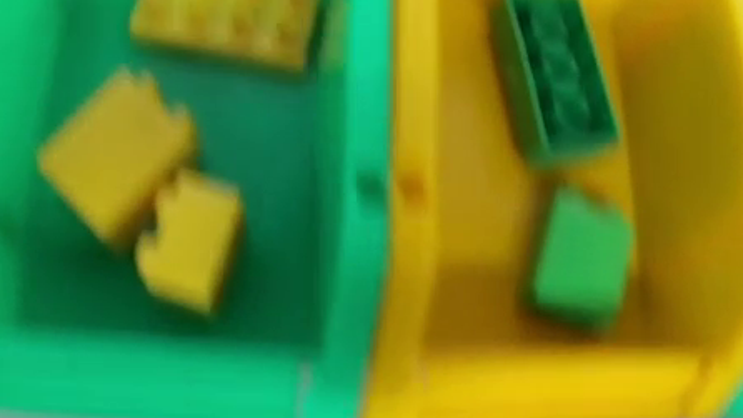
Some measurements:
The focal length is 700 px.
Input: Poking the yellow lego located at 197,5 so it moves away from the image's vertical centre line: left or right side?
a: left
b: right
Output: b: right
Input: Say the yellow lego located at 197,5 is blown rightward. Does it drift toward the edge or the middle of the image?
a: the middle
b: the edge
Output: a: the middle
